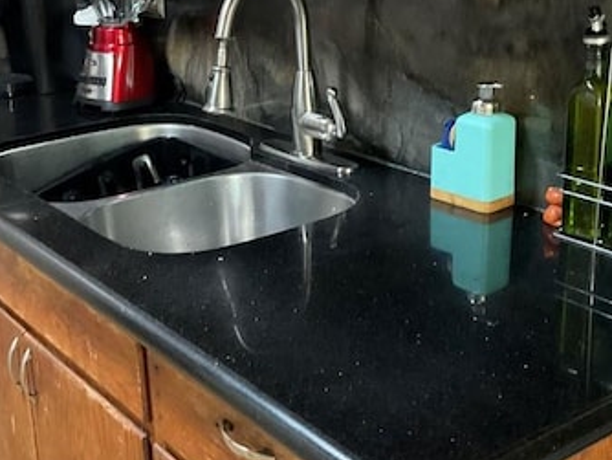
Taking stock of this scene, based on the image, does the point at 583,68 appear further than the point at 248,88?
No

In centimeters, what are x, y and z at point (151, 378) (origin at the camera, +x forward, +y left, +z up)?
(126, 20, -19)

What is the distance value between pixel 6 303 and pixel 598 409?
105cm

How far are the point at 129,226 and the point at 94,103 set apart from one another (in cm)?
50

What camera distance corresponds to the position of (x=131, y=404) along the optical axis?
4.34ft

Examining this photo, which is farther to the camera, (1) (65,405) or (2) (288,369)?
(1) (65,405)

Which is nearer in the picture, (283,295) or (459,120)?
(283,295)

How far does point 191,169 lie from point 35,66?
23.2 inches

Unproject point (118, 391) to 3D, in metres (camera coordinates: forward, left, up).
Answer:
(1.35, 0.26, -0.23)

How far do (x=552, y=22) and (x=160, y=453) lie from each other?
0.82m

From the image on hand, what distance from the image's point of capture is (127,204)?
5.73 feet

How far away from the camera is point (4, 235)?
1469mm

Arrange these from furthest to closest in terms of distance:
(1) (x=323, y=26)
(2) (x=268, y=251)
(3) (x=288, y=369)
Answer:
1. (1) (x=323, y=26)
2. (2) (x=268, y=251)
3. (3) (x=288, y=369)

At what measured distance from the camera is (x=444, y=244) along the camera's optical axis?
1392 millimetres

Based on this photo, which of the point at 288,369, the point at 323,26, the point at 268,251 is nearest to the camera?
the point at 288,369

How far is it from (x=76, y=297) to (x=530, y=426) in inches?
26.9

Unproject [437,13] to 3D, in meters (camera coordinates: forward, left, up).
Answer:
(1.56, -0.21, 0.35)

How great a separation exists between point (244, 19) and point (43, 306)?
80 centimetres

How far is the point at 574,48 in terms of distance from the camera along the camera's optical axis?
1.38 m

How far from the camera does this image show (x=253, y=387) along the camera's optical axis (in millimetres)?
1013

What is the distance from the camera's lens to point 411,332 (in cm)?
113

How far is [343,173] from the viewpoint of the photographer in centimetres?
169

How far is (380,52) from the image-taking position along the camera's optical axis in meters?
1.67
